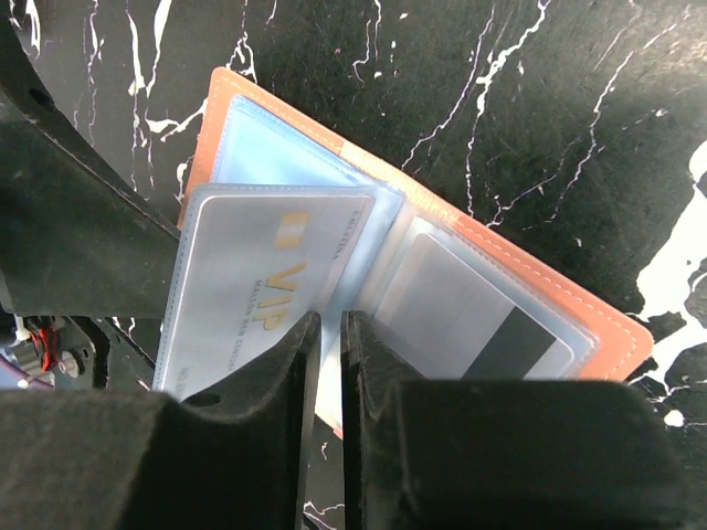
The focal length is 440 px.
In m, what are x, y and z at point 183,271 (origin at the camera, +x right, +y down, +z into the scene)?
(-0.040, 0.000, 0.102)

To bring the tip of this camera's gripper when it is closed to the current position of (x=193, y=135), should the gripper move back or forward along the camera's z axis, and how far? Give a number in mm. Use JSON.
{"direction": "forward", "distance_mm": 29}

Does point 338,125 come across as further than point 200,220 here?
Yes

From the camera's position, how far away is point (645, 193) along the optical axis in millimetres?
101

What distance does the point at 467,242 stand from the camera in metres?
0.12

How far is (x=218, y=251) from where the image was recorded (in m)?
0.10

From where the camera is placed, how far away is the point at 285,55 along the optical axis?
0.14m

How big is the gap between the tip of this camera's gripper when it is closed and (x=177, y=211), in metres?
0.10

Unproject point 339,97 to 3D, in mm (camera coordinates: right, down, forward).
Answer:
(-5, -54, 138)

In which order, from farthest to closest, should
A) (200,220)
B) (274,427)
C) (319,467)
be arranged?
(319,467)
(200,220)
(274,427)

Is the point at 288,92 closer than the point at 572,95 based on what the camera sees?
No

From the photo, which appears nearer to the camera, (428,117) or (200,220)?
(200,220)

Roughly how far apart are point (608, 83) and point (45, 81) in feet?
0.87

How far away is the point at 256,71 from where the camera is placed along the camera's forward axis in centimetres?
15.2

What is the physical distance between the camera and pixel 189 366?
4.82 inches

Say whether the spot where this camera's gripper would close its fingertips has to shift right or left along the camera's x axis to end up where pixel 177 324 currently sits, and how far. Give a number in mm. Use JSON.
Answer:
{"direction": "left", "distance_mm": 37}

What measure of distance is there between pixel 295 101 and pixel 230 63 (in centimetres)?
3.3

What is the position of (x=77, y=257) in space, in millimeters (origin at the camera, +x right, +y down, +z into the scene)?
(-78, -3, 122)

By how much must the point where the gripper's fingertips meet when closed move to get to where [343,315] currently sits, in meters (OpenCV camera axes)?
(0.004, -0.001, -0.003)

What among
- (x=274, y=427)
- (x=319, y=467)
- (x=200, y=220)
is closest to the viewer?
(x=274, y=427)

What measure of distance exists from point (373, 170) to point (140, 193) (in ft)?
0.43

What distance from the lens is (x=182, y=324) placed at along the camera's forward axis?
112 mm

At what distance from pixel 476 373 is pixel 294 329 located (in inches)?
2.10

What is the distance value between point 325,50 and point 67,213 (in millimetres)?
90

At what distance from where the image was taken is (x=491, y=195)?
0.12 m

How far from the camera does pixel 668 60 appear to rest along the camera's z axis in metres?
0.09
